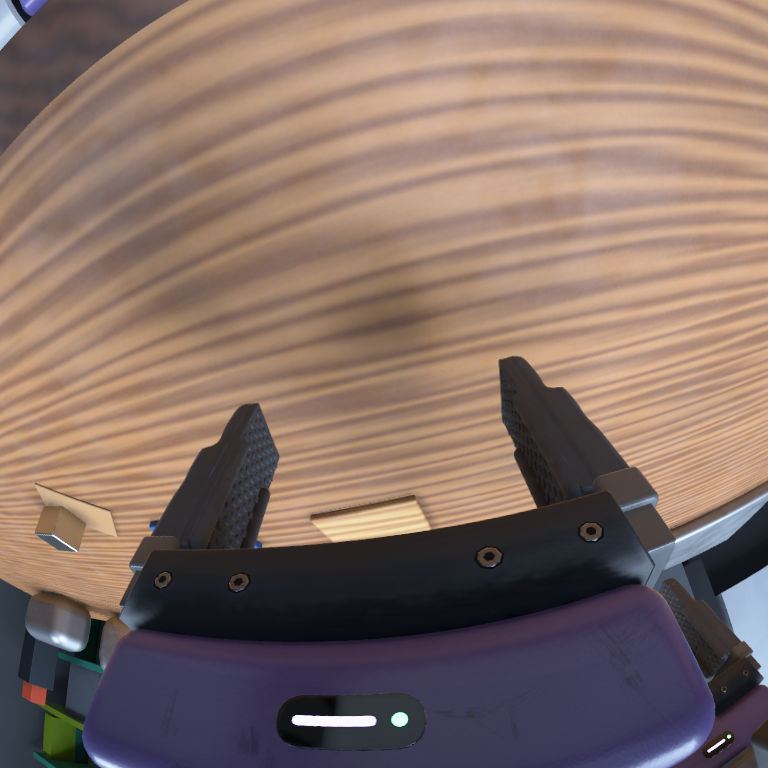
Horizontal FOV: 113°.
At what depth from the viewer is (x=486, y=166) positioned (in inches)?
5.62

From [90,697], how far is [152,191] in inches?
131.37

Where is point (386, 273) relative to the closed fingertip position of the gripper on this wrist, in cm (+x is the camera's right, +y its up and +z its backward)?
(0.2, 6.3, -2.4)

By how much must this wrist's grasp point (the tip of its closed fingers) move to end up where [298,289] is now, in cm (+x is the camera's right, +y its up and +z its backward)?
(-4.0, 5.6, -2.7)

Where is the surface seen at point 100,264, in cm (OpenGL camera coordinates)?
(-14.4, 6.1, -15.4)

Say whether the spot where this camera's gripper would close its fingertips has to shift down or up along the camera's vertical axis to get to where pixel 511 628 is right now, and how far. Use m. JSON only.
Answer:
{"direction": "down", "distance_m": 0.022}

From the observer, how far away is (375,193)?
150 millimetres

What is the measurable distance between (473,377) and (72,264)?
238 millimetres

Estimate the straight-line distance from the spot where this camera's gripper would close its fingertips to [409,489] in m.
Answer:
0.182

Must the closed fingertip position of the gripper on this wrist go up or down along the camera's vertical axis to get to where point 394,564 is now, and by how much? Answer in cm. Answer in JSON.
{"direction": "down", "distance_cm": 1.9}

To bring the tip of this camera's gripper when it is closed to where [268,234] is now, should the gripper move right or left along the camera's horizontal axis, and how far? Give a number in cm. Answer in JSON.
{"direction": "left", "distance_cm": 5.0}

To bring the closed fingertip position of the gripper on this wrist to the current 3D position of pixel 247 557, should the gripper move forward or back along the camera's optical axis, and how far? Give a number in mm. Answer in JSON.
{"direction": "back", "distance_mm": 88}

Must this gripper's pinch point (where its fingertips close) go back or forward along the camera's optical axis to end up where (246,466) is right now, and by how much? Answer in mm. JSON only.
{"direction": "back", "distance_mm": 25}

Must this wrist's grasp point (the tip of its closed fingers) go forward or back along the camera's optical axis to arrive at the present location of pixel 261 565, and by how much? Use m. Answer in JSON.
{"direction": "back", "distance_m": 0.090}

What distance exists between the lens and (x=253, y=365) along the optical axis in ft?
0.691

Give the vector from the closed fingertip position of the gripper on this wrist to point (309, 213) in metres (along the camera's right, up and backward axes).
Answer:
(-0.031, 0.084, 0.000)

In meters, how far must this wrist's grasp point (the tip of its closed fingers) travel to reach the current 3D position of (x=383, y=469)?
0.149

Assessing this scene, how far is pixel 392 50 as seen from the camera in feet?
0.352

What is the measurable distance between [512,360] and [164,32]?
0.189m

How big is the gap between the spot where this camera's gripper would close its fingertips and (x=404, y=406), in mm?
91
